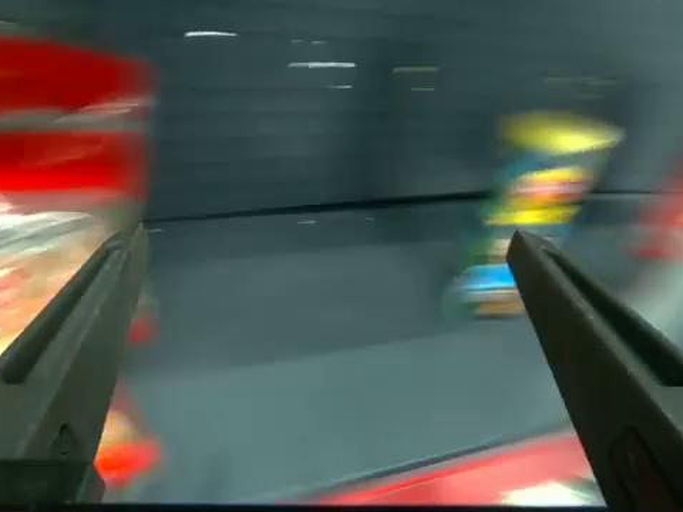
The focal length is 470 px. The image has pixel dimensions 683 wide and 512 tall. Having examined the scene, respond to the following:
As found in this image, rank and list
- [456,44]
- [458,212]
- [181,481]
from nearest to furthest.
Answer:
[181,481]
[456,44]
[458,212]

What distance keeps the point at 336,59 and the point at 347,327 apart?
0.275 meters

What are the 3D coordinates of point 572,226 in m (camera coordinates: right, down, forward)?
(0.345, -0.043, 0.733)

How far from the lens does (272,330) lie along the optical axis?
444mm

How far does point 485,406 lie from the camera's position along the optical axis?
1.384 ft

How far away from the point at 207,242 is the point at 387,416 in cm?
26.7

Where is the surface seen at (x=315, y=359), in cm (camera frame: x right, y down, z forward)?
(-2.5, 9.5, 42.7)

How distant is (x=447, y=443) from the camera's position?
1.256 ft

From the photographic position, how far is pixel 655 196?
820 mm

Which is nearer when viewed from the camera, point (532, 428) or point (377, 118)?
point (532, 428)

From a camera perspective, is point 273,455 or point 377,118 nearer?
point 273,455

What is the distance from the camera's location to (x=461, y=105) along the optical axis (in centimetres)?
57.7

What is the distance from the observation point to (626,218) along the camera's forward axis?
786 mm

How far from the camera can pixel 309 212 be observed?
0.570 meters

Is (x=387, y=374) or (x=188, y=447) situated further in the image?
(x=387, y=374)

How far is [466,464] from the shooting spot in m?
0.374

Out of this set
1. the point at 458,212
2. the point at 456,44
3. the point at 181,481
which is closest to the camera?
the point at 181,481

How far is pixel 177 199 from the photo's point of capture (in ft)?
1.634

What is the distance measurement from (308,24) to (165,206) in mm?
238

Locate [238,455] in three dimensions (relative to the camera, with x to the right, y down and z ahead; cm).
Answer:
(-7.6, 14.7, 33.4)

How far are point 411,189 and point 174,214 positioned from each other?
0.989ft

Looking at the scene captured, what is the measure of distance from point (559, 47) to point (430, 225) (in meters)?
0.256

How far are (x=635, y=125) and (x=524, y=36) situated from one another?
0.886ft
